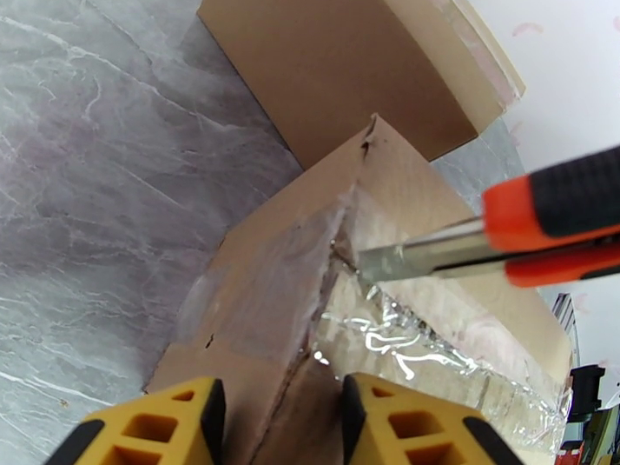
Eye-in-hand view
**To get the red-handled cutter out of the picture by the shortest sideways route, do I slide it right or left?**
right

**If a curtain were drawn across the photo starting from the left edge, would the red-handled cutter be hidden before the centre is?**
no

